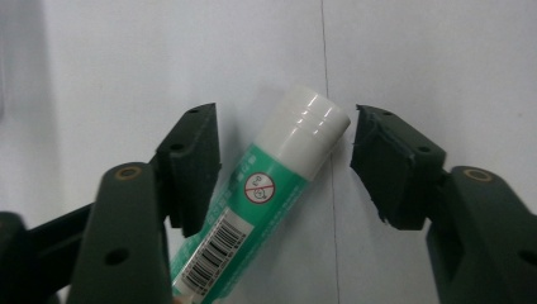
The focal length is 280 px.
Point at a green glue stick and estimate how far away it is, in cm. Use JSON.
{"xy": [284, 157], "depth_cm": 8.8}
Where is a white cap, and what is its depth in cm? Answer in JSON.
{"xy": [307, 124], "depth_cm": 8.8}
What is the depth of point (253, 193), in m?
0.089
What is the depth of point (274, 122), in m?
0.093
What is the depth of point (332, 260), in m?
0.114
